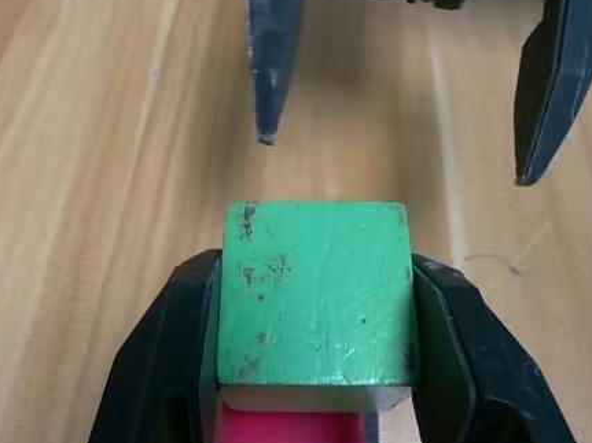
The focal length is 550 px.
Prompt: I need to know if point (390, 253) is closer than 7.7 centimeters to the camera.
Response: no

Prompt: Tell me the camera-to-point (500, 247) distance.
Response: 22.9 centimeters

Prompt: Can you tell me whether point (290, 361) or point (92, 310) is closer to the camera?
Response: point (290, 361)

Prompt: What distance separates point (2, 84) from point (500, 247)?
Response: 24.8 centimeters

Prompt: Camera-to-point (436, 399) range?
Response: 9.3 centimeters

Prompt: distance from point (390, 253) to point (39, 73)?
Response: 23.5 centimeters

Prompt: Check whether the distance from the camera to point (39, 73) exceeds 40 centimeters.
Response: no

